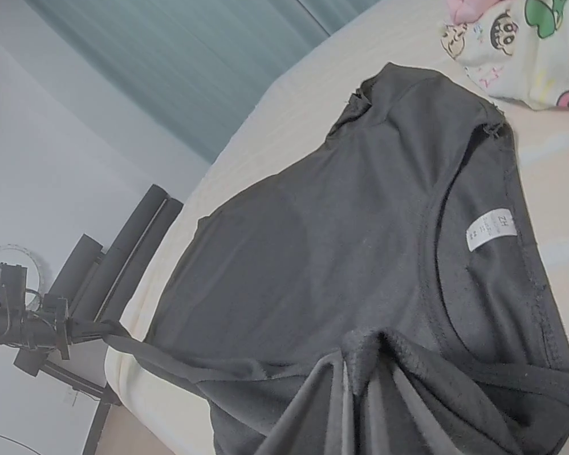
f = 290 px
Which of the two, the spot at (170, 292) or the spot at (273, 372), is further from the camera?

spot at (170, 292)

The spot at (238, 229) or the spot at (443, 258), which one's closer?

spot at (443, 258)

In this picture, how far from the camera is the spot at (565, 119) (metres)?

0.136

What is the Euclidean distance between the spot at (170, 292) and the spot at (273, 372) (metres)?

0.390

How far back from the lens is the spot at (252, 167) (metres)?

0.649

